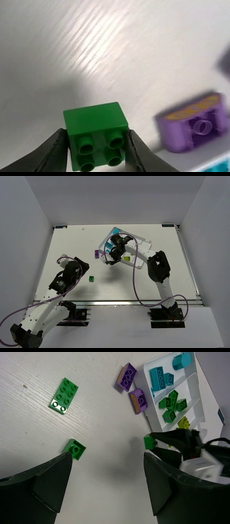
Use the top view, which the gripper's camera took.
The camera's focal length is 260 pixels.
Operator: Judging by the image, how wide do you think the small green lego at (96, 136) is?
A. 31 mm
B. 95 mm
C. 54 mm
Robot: A.
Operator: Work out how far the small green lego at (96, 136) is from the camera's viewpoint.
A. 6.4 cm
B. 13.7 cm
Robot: B.
